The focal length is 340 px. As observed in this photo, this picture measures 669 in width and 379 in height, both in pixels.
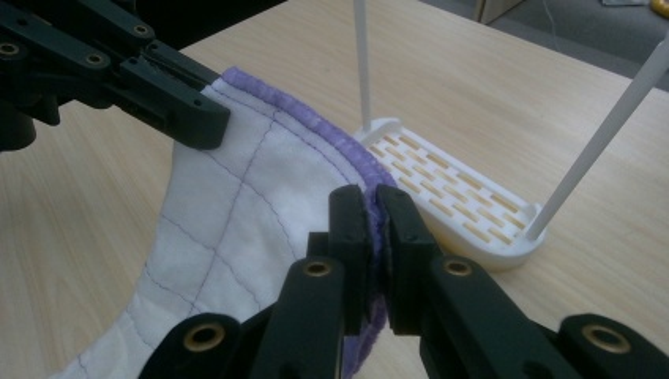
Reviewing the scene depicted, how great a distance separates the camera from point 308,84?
39.5 cm

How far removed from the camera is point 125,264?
271mm

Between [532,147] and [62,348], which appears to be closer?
[62,348]

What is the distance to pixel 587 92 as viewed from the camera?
0.349 meters

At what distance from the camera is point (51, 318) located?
0.250m

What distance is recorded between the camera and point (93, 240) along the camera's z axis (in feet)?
0.944

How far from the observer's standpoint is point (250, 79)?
0.444 feet

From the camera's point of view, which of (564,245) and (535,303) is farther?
(564,245)

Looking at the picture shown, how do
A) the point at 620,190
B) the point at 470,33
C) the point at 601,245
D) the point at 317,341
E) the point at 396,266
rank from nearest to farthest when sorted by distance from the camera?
1. the point at 317,341
2. the point at 396,266
3. the point at 601,245
4. the point at 620,190
5. the point at 470,33

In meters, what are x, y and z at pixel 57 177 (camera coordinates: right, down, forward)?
(-0.273, -0.012, 0.336)

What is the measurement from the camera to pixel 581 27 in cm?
152.9

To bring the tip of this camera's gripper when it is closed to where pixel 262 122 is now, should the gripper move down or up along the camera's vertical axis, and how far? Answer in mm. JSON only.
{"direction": "up", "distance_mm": 31}

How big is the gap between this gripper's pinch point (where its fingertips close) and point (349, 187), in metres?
0.015

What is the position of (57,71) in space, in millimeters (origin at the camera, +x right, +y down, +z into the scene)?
(-94, -40, 115)

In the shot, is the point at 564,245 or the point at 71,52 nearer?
the point at 71,52

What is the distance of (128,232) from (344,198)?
0.267m

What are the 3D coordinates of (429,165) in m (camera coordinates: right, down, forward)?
(0.082, -0.021, 0.292)

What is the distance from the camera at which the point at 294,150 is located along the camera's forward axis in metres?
0.120

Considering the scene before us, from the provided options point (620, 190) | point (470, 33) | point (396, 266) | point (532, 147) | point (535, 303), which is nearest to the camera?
point (396, 266)

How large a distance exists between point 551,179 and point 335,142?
0.252 m

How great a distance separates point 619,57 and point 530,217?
1.621 m

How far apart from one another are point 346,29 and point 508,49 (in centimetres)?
20.6

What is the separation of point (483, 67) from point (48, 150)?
0.485 metres

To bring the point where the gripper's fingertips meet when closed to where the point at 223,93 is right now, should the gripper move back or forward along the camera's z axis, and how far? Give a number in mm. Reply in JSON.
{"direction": "forward", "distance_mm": 24}

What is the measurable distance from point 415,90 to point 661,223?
0.236m

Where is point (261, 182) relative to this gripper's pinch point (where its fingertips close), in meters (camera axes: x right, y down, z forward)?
(-0.036, -0.009, 0.017)

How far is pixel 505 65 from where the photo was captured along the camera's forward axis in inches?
15.25
